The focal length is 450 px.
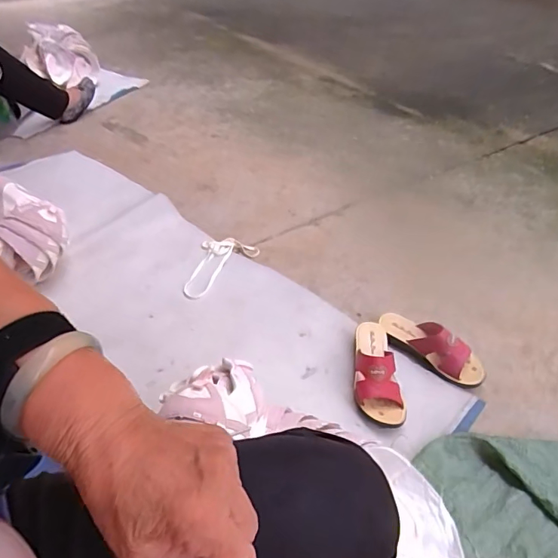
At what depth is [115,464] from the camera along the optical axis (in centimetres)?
22.6

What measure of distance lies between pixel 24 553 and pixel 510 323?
101.5 centimetres

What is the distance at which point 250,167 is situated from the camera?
1.502m

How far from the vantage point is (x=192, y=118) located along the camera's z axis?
1.808m

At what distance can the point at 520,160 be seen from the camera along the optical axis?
1.613 m

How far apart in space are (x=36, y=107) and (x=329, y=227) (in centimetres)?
119.5

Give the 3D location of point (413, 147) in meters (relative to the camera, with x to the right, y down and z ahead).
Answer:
(0.524, -0.513, 1.741)

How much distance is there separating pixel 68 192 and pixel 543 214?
1452 mm

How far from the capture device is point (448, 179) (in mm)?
1522

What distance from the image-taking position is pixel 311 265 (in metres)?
1.174

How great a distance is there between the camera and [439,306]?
3.568 feet

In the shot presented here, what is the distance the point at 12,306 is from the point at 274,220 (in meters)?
1.071

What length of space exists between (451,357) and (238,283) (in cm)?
50.7

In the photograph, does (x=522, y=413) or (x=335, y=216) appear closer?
(x=522, y=413)

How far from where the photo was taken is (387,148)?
5.619 feet

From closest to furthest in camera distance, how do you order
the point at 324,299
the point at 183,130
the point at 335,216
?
the point at 324,299 < the point at 335,216 < the point at 183,130

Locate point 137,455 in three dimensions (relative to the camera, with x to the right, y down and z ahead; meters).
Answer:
(-0.073, 0.091, 0.230)

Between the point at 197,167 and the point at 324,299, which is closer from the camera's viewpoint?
the point at 324,299

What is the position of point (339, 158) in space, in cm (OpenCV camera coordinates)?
(21.5, -42.6, 158.4)

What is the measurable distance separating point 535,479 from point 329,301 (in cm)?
52.1

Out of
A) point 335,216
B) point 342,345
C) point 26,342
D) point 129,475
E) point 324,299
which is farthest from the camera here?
point 335,216

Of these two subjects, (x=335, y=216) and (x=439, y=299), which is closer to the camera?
(x=439, y=299)

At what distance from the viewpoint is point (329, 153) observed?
62.90 inches
